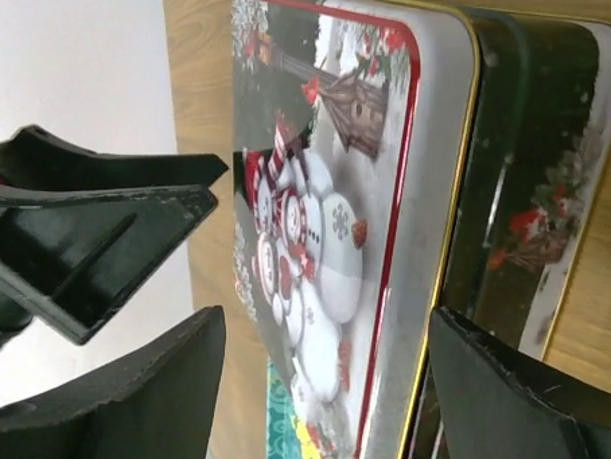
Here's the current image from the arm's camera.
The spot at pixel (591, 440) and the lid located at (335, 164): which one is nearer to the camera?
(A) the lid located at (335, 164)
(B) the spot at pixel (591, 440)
B
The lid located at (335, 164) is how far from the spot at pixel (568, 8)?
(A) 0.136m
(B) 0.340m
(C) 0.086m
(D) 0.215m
C
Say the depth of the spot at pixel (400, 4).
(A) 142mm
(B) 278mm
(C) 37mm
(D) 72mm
A
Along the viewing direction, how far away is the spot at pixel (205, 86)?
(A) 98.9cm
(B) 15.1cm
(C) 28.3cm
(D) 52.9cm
D
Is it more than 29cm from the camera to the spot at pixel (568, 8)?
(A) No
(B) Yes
A
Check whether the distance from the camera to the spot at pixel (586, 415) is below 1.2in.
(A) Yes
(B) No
B
